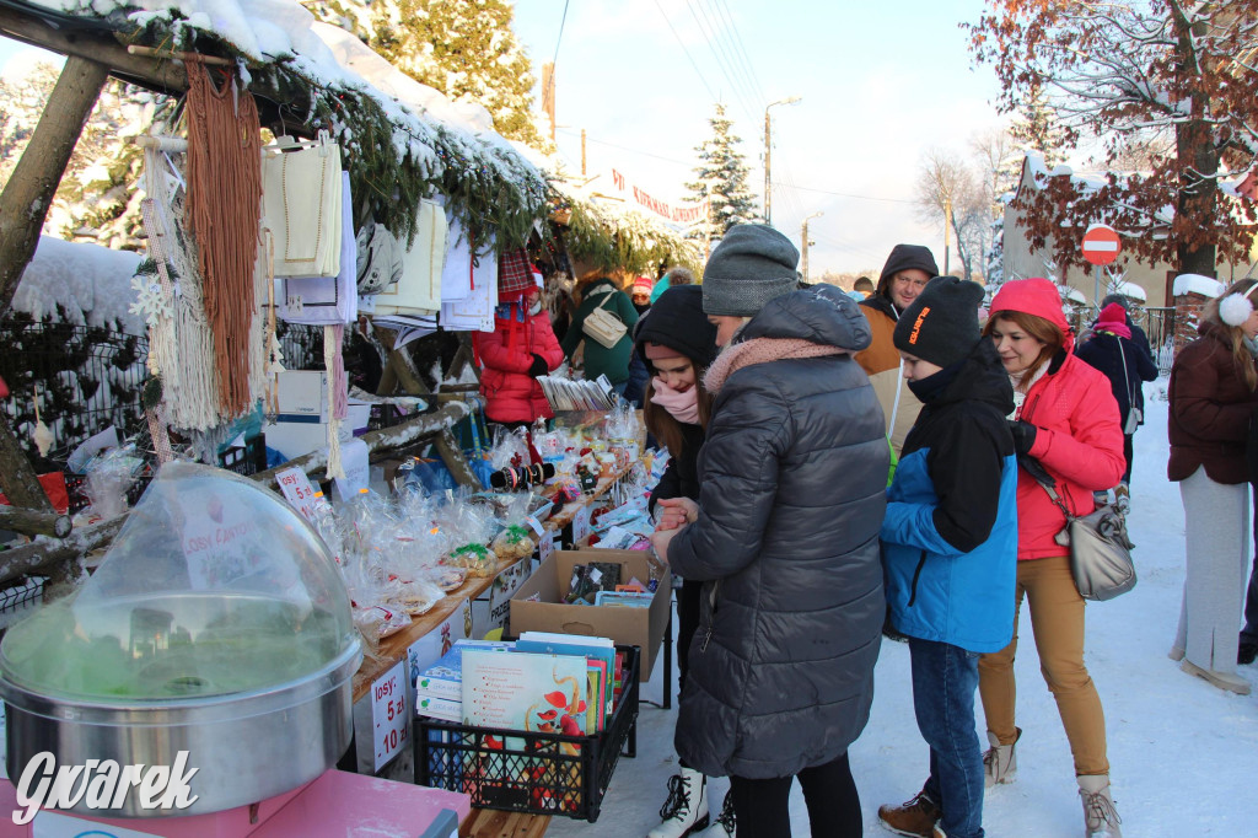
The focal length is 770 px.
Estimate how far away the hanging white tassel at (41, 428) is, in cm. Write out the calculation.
Edge pixels: (35, 387), (46, 456)
Actual span ~ 31.7 cm
Apparent span = sqrt((46 - 35)**2 + (456 - 387)**2) = 70 px
Depth = focal length * actual span / apparent span = 770 * 31.7 / 70 = 348.7 cm
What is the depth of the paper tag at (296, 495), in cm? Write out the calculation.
Edge pixels: (281, 470), (310, 518)
Actual span ~ 21.9 cm
Apparent span = sqrt((310 - 281)**2 + (518 - 470)**2) = 56 px
Depth = focal length * actual span / apparent span = 770 * 21.9 / 56 = 301.1 cm
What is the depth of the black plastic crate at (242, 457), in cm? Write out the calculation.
Edge pixels: (218, 456), (267, 456)
Actual span ~ 21.8 cm
Apparent span = 267 - 218 = 49 px
Depth = focal length * actual span / apparent span = 770 * 21.8 / 49 = 342.6 cm
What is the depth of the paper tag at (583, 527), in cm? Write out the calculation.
Edge pixels: (581, 507), (580, 541)
Actual span ~ 20.1 cm
Apparent span = sqrt((581 - 580)**2 + (541 - 507)**2) = 34 px
Depth = focal length * actual span / apparent span = 770 * 20.1 / 34 = 455.2 cm
